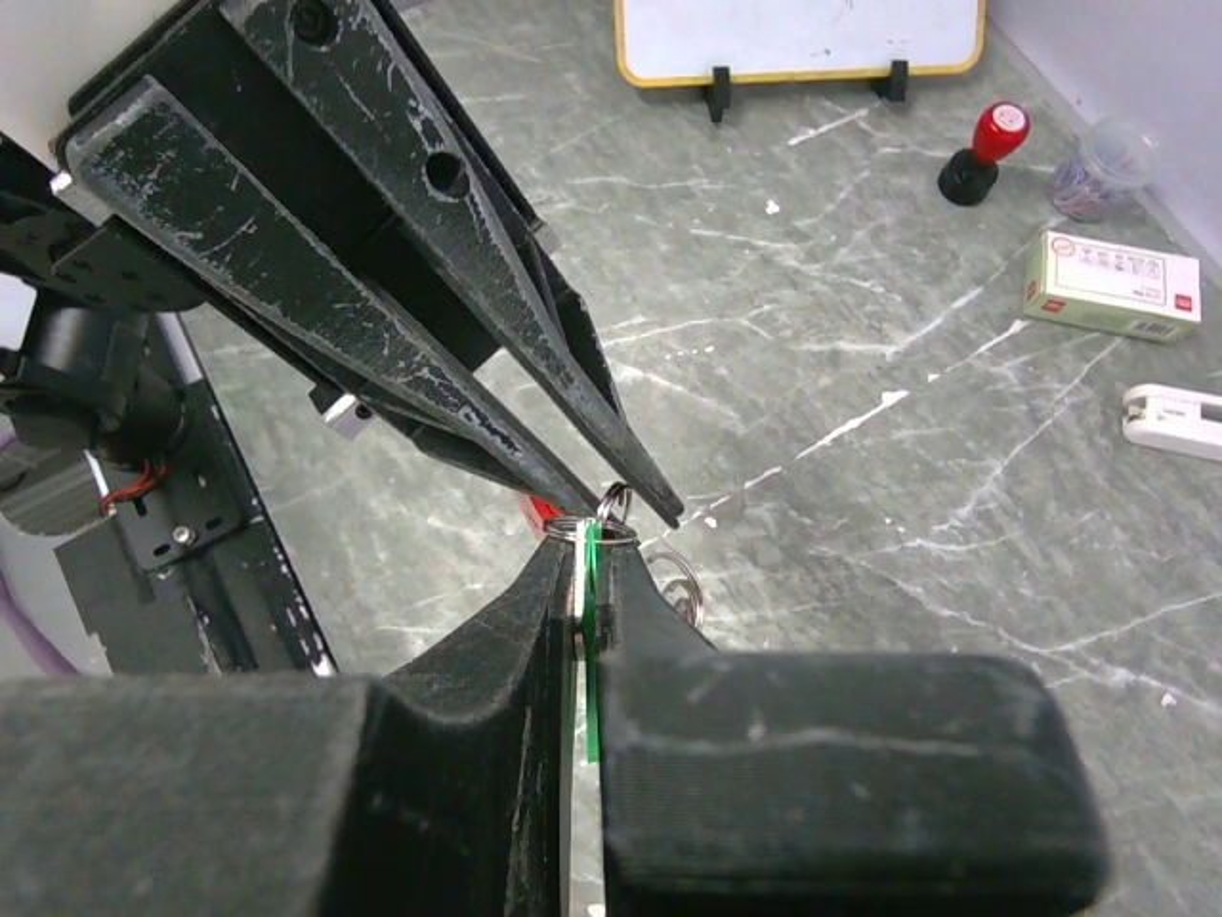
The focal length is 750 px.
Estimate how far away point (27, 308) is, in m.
0.388
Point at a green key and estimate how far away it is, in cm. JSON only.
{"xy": [590, 566], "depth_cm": 13.0}
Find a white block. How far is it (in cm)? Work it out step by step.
Location: (1175, 421)
Endpoints: (1167, 449), (1180, 388)
Apparent span = √((1180 - 1167)² + (449 - 388)²) = 62 px
Actual span ≈ 4.4 cm
Depth = focal length · actual span / apparent span = 750 · 4.4 / 62 = 53.2 cm
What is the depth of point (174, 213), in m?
0.131
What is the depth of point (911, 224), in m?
0.589
